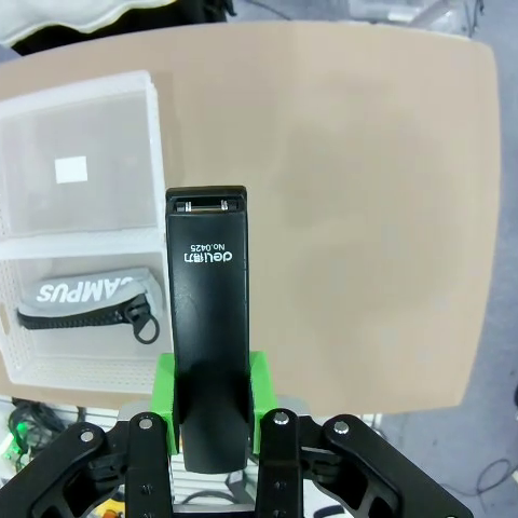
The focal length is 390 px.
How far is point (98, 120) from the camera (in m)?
0.507
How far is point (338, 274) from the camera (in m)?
0.532
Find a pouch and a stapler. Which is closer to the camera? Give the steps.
Pouch: pixel (83, 297), depth ≈ 53.6 cm
Stapler: pixel (208, 323), depth ≈ 12.3 cm
Comparison: 12.3 < 53.6
Closer to the camera: stapler
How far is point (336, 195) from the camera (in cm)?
50.2
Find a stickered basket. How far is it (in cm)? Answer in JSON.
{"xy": [117, 150], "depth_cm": 51.6}
